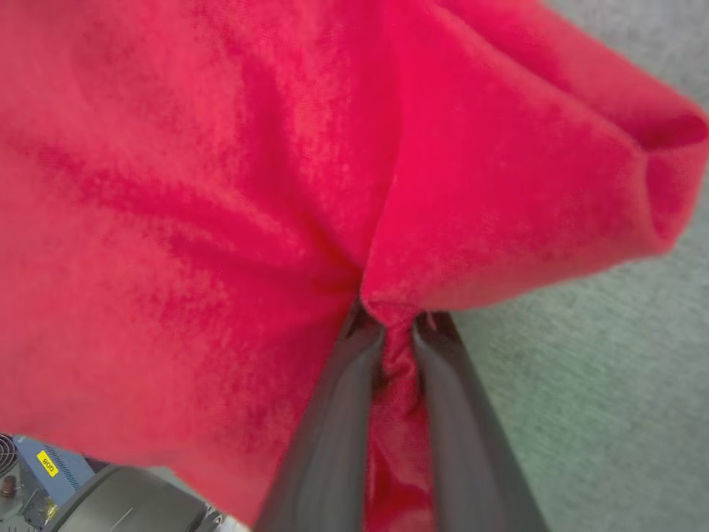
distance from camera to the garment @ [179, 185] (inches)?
Approx. 4.0 in
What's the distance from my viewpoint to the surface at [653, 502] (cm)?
Approx. 8.7 cm
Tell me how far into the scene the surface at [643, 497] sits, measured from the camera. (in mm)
Approx. 88 mm
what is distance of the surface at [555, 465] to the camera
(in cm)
Approx. 9.2 cm
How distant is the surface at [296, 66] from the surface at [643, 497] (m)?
Approx. 0.144 m
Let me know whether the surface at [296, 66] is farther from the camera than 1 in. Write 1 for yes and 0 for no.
1
